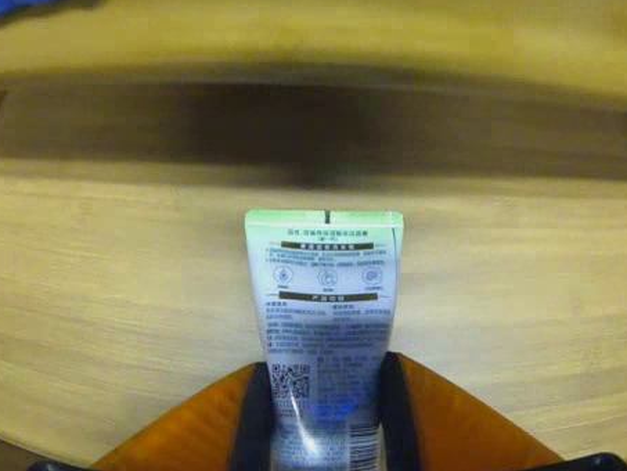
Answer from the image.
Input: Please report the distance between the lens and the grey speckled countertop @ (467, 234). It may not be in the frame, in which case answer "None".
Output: None
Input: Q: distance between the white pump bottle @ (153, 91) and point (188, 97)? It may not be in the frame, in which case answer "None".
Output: None
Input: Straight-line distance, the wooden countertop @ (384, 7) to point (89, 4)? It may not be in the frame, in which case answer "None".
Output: 0.13 meters.
